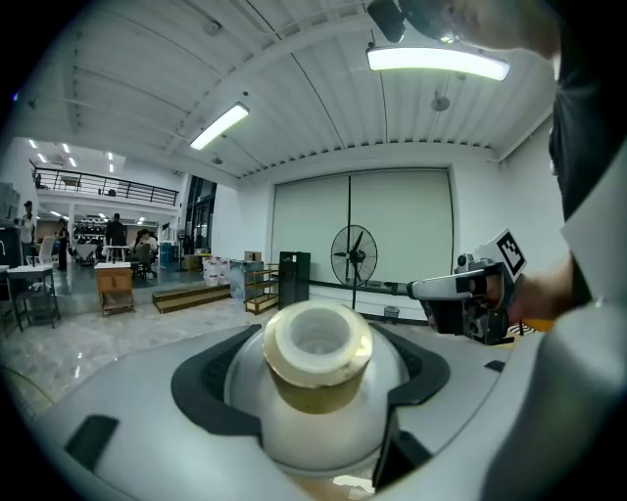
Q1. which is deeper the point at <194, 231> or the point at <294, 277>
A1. the point at <194, 231>

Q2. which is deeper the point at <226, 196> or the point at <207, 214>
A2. the point at <207, 214>

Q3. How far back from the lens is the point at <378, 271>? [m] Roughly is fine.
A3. 2.4 meters

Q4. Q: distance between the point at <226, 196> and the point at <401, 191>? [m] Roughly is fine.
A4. 4.5 meters

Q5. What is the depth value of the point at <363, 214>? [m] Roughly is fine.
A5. 2.5 meters

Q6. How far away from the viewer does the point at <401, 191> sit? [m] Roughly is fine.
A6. 2.3 meters

